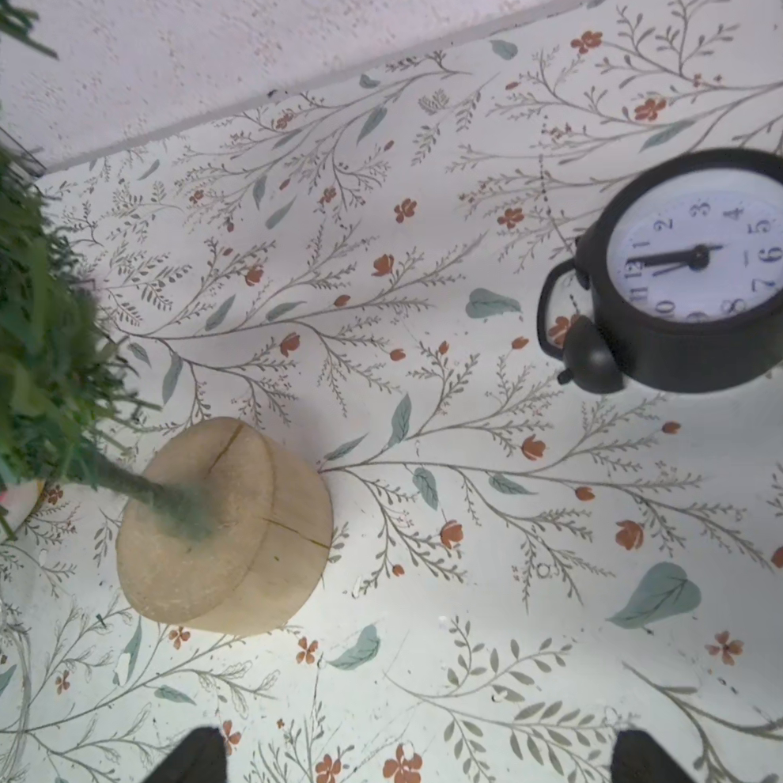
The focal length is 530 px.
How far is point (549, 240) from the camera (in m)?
0.29
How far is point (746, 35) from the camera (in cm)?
28.4
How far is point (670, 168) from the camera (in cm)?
22.6
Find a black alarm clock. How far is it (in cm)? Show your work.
Pixel: (702, 255)
Edge pixels: (679, 156), (693, 392)
Size in the image = sqrt((693 - 679)^2 + (392 - 156)^2) = 236 px
Physical size ≈ 9.4 cm
Depth = focal length * physical size / size in the image = 530 * 9.4 / 236 = 21.1 cm
